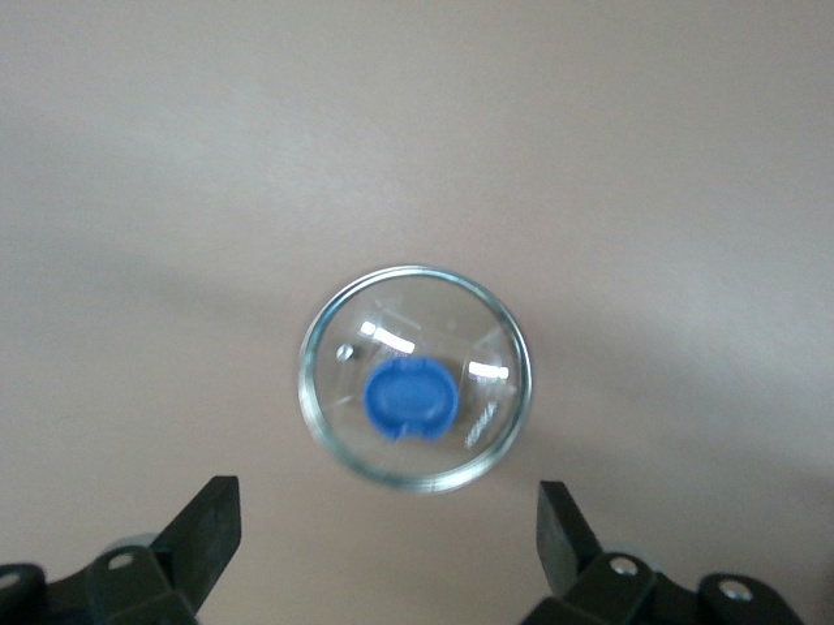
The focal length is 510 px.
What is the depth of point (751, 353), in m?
0.36
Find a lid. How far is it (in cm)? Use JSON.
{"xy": [415, 383], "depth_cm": 32.4}
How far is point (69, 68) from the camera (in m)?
0.36
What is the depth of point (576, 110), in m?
0.35
